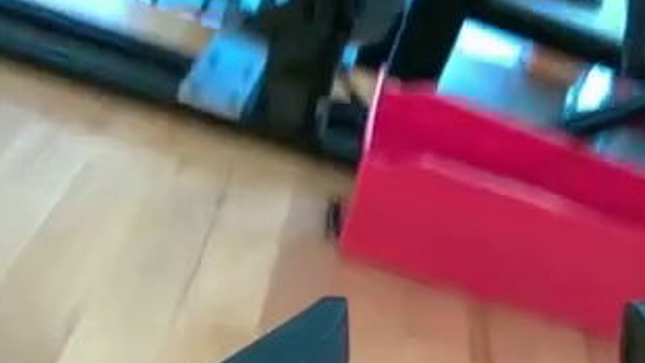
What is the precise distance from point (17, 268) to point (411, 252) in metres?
0.242

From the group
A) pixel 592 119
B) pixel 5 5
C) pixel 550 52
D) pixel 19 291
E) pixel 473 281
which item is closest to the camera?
pixel 19 291

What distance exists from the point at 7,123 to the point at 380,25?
267 millimetres

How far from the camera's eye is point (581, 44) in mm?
837

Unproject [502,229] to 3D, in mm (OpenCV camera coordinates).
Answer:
(121, 32, 439)

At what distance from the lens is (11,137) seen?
47.7 cm

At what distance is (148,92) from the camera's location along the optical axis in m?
0.542

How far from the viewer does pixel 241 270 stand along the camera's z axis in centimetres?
43.7

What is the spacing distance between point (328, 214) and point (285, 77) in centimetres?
11.1

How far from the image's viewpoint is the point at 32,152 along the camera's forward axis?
47.1cm

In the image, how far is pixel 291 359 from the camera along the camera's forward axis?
0.081 m

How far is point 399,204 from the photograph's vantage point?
17.56 inches

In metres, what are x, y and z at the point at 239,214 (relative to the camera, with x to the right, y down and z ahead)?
(-0.056, 0.024, 0.479)

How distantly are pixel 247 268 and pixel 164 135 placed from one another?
0.140 metres

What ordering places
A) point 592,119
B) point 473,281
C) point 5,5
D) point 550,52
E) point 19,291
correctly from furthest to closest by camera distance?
1. point 550,52
2. point 5,5
3. point 592,119
4. point 473,281
5. point 19,291

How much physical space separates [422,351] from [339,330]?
34.7cm

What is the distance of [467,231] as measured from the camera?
446 millimetres

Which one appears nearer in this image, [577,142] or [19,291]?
[19,291]

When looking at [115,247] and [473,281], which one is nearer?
[115,247]

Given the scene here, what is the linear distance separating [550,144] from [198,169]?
0.263m

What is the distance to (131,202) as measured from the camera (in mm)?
460

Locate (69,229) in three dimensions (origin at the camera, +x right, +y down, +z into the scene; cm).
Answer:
(-15.1, 3.0, 42.7)
